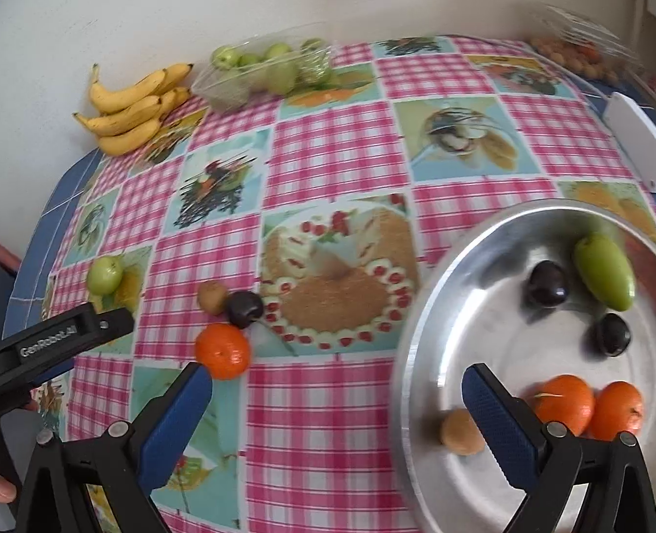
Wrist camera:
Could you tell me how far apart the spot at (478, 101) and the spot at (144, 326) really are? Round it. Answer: 38 cm
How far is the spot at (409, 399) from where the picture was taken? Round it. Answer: 12 cm
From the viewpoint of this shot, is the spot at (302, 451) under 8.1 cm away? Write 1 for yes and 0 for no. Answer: 0
